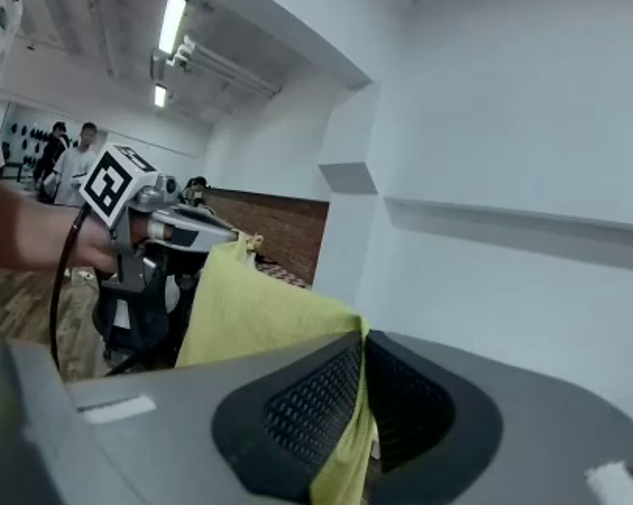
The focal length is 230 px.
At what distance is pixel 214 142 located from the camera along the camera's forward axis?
17.847ft

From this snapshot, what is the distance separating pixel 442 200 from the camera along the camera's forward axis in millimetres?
950

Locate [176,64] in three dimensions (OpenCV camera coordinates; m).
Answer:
(-2.023, -2.374, 2.444)

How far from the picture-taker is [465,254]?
991 millimetres

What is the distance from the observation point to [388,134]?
1.145 metres

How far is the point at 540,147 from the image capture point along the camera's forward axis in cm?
59.3

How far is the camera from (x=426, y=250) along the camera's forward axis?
3.832 ft

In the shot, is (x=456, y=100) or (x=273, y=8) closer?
(x=273, y=8)

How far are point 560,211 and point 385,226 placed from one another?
88.0cm

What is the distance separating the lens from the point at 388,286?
135.3 centimetres

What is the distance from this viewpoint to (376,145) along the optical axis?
1.117m

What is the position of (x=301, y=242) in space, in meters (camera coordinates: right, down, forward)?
(-0.134, -0.089, 2.132)

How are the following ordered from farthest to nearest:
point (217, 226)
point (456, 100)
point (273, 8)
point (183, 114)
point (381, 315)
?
point (183, 114), point (381, 315), point (456, 100), point (273, 8), point (217, 226)

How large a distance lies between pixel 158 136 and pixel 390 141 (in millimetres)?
6633

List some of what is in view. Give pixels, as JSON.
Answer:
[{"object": "cloth", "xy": [256, 307]}]

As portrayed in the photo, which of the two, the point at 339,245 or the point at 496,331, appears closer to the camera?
the point at 496,331

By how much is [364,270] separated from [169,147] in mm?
6640

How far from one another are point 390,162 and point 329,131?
0.470 m
